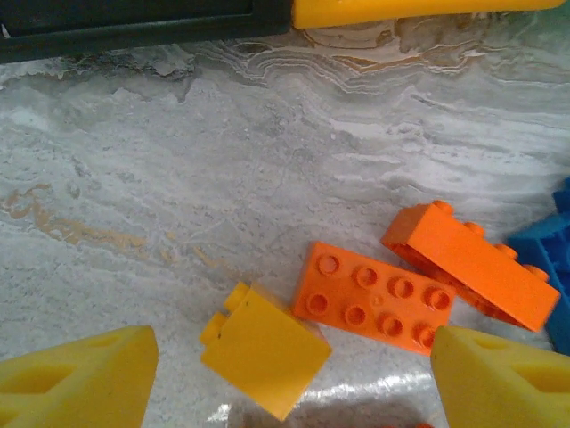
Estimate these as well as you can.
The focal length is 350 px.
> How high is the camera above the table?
16.2 cm.
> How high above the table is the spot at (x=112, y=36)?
2.9 cm.
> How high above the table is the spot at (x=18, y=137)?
0.0 cm.
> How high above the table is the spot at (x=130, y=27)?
3.2 cm.
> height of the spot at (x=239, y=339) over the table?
3.1 cm.
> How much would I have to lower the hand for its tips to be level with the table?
6.7 cm.
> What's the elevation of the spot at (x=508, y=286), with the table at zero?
3.1 cm.
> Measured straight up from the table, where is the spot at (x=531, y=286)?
3.1 cm.
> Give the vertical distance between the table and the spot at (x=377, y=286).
1.9 cm.
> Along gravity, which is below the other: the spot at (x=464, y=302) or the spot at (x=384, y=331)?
The spot at (x=464, y=302).
